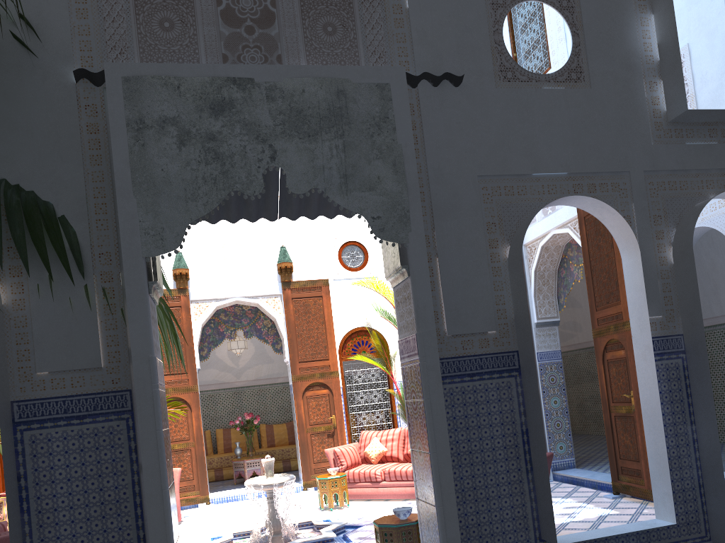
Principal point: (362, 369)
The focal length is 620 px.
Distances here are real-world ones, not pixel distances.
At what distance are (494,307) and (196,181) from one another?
1505mm

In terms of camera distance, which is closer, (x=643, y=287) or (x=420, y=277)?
(x=420, y=277)

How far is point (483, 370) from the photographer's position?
3.03 meters

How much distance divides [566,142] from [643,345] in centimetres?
112

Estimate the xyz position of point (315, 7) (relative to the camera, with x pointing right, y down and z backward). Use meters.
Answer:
(-0.22, -1.73, -2.96)

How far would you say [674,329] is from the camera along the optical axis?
3.28 meters

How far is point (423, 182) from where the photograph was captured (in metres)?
3.02

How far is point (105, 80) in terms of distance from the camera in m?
2.45

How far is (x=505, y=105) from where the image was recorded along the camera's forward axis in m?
3.14

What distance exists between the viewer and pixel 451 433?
2968 mm

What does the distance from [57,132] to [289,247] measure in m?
4.92

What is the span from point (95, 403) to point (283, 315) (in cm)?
491

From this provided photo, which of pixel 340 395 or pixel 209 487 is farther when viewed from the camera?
pixel 209 487

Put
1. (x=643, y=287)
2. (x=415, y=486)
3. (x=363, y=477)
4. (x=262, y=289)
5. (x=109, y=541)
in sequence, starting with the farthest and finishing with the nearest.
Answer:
(x=262, y=289)
(x=363, y=477)
(x=643, y=287)
(x=415, y=486)
(x=109, y=541)

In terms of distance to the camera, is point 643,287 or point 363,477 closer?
point 643,287

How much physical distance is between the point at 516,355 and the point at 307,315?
4.66 metres

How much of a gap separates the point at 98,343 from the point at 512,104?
232 cm

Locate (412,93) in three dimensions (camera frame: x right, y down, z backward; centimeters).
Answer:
(24, -135, -304)

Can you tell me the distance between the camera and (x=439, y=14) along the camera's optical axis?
10.2 ft

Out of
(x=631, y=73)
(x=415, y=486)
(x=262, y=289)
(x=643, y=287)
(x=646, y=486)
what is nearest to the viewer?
(x=415, y=486)

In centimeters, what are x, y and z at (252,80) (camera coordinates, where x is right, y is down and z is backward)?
(-46, -120, -258)

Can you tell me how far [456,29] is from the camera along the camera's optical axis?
10.2 ft

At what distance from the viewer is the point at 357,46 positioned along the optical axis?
9.83 feet
